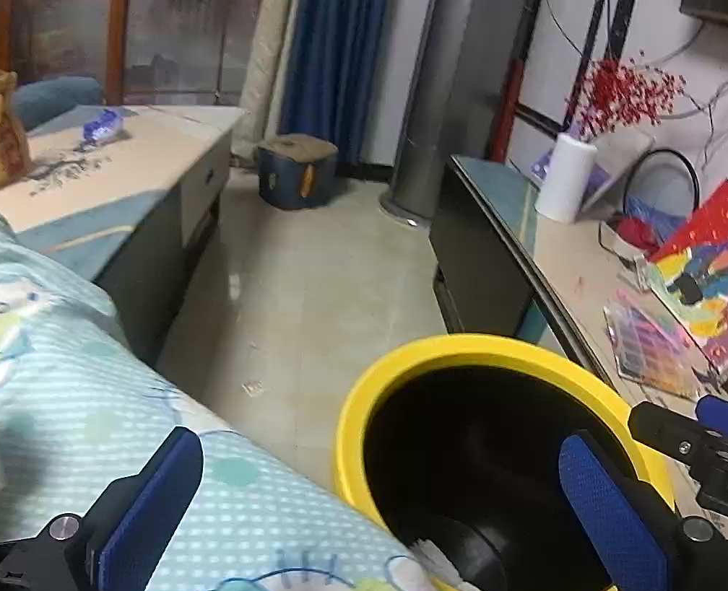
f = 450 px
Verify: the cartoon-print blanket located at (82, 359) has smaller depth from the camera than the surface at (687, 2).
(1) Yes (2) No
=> (1)
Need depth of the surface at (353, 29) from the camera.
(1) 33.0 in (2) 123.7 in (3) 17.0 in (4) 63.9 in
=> (4)
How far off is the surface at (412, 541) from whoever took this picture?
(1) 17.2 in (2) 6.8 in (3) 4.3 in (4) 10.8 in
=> (1)
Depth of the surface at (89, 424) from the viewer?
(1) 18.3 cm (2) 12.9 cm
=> (1)
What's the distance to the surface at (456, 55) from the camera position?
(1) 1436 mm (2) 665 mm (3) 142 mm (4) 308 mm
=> (1)
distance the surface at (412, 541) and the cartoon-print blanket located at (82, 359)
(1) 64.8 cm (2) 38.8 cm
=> (2)
